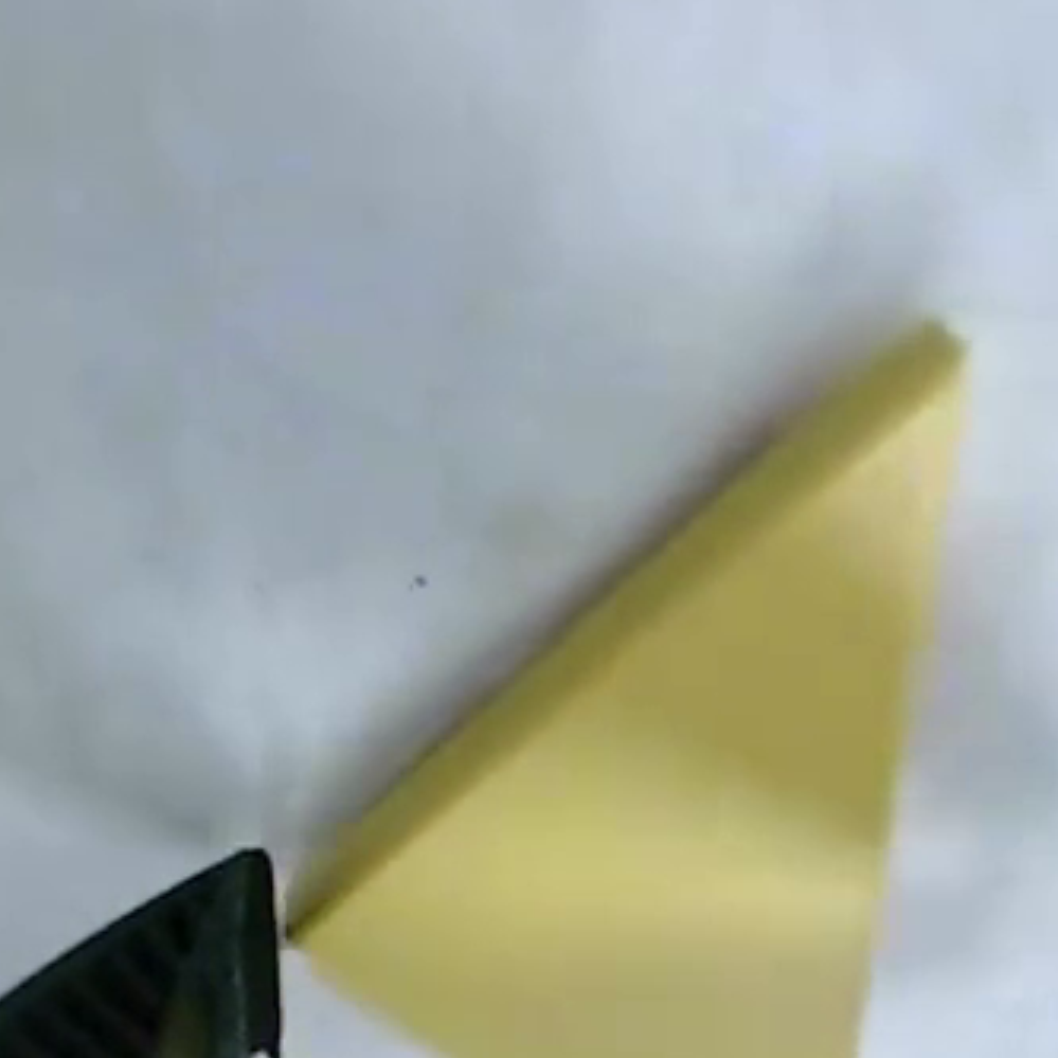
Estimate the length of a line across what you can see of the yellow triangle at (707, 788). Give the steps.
Physical size: about 3.8 cm
Edge pixels: (437, 741), (893, 821)
Apparent size = sqrt((893 - 437)^2 + (821 - 741)^2) = 463 px
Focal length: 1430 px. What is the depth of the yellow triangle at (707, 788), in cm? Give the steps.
Depth = focal length * physical size / apparent size = 1430 * 3.8 / 463 = 11.7 cm
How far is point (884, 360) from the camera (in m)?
0.10
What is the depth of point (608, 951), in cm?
12.5
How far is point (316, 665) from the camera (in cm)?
11.3
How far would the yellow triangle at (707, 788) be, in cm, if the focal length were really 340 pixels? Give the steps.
Depth = focal length * physical size / apparent size = 340 * 3.8 / 463 = 2.8 cm
